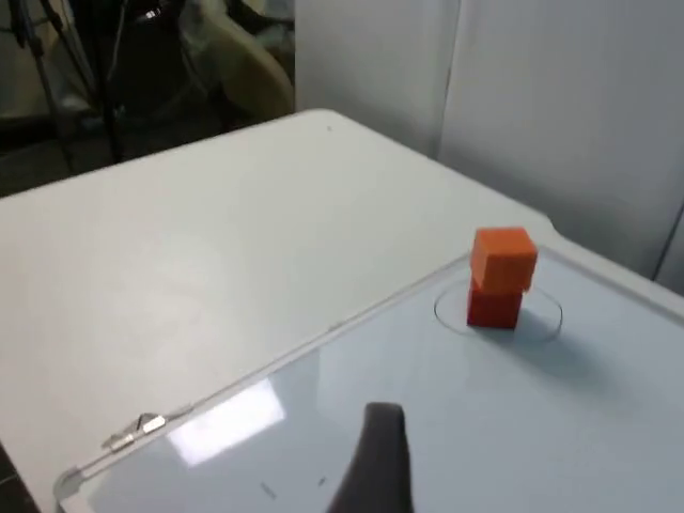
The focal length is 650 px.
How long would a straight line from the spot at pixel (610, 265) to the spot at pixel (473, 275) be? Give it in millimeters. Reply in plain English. Straight-line distance, the spot at pixel (610, 265) to the spot at pixel (473, 275): 226 mm.
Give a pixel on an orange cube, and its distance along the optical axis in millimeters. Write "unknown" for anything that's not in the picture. (502, 257), 616 mm
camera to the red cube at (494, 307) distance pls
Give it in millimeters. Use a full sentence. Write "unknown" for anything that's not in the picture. Measured from the camera, the red cube at (494, 307) is 657 mm away.
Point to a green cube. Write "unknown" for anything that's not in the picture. unknown
